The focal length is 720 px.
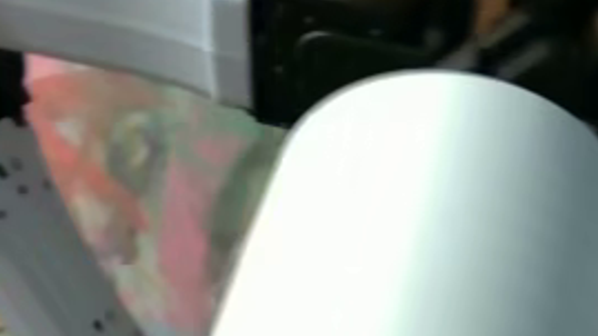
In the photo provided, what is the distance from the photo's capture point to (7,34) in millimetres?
338

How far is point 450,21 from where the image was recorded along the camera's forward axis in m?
0.26

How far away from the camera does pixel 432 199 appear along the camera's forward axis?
0.326 ft

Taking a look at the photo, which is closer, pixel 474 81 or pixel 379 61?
pixel 474 81

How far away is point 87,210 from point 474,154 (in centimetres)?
114.9

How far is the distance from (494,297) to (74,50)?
27.2 cm

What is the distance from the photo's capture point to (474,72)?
0.606 feet

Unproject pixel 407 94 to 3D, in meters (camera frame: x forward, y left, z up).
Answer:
(0.121, -0.018, 0.012)

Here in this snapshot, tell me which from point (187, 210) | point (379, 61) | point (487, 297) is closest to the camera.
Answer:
point (487, 297)

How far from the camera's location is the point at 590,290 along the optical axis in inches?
3.72

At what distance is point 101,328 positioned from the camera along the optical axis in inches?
18.42

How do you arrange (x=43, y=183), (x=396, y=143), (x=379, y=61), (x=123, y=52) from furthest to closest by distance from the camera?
(x=43, y=183)
(x=123, y=52)
(x=379, y=61)
(x=396, y=143)

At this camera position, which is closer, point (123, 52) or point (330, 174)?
point (330, 174)

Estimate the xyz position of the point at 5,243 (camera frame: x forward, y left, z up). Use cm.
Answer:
(42.2, 15.2, -4.2)

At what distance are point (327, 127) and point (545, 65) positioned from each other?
7.2 cm

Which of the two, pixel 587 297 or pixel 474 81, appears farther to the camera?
pixel 474 81

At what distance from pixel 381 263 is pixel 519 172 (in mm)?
27

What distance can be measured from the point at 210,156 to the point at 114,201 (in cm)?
17.0

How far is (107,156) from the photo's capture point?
116.4cm

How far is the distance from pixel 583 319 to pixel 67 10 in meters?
0.27

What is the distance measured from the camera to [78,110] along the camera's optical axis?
1.14 meters

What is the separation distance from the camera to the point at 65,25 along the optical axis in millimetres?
321

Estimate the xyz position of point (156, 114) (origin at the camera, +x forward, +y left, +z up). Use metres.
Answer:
(1.130, 0.198, 0.075)
